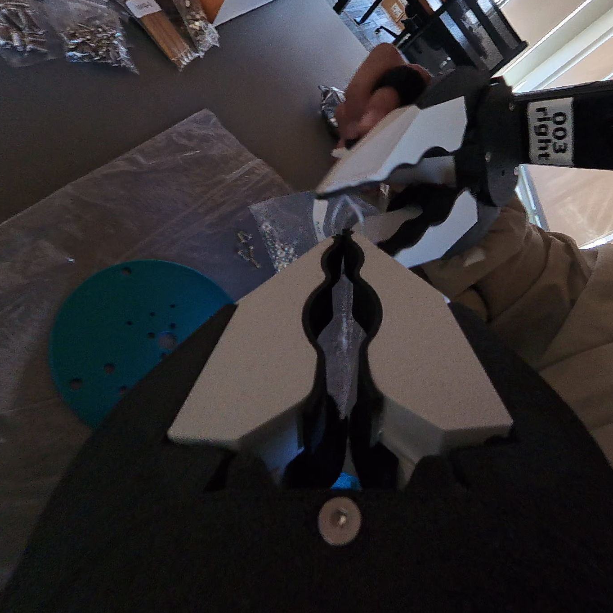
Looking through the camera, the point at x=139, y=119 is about 0.210 m away.
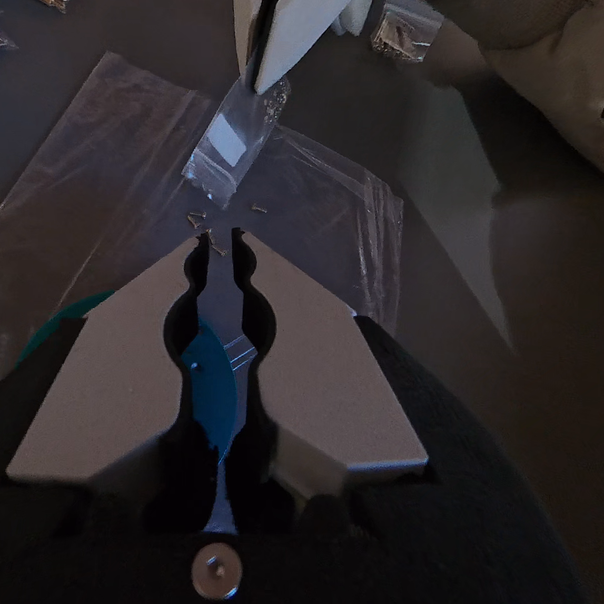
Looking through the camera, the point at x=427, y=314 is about 0.219 m away.
